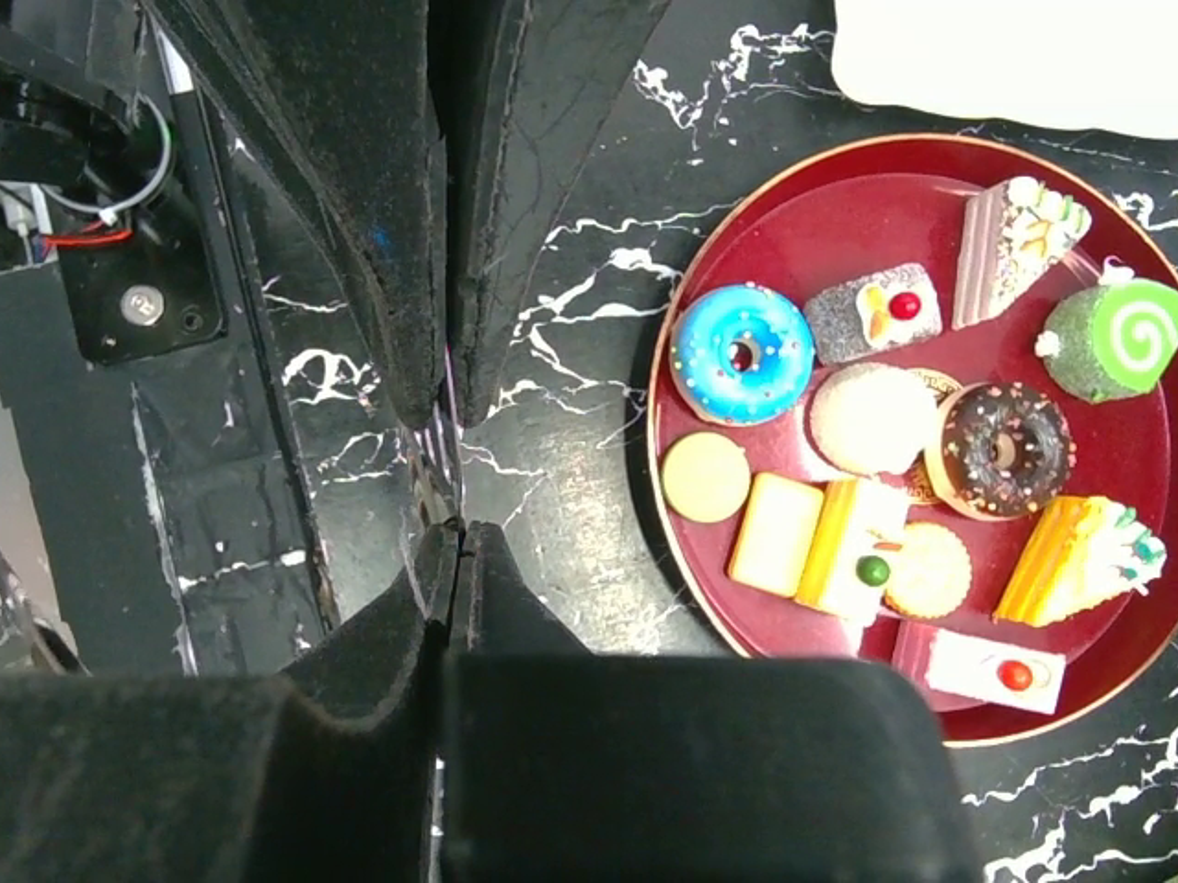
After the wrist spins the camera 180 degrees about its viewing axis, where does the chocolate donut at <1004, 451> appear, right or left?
Left.
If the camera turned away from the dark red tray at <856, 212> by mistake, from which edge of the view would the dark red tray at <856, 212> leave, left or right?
Right.
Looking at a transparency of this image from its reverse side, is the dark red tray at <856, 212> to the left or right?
Left.
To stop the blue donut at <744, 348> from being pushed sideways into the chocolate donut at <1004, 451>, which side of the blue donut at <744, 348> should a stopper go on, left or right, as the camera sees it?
Right.
